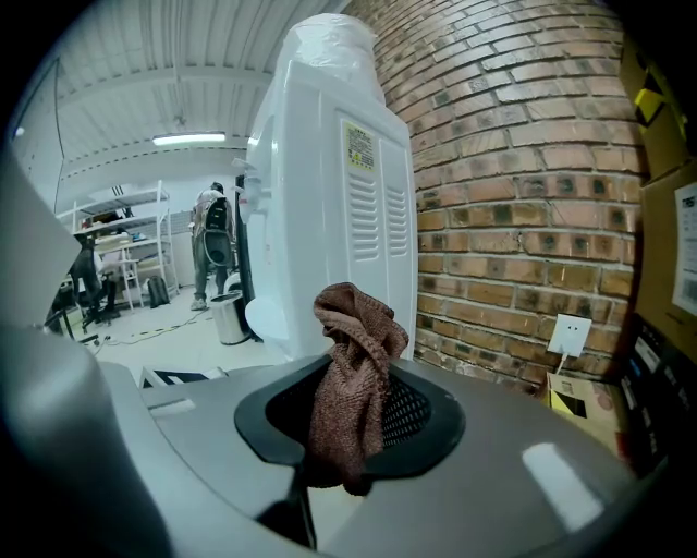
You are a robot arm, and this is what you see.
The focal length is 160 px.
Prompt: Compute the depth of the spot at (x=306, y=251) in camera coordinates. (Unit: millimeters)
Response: 173 millimetres

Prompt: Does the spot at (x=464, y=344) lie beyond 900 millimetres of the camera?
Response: nope

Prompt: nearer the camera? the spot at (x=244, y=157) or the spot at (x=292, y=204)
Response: the spot at (x=292, y=204)

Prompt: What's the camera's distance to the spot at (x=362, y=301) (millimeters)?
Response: 104 millimetres

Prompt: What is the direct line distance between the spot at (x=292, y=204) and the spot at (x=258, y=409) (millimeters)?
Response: 167 millimetres

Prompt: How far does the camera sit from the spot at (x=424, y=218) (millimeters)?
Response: 438 millimetres

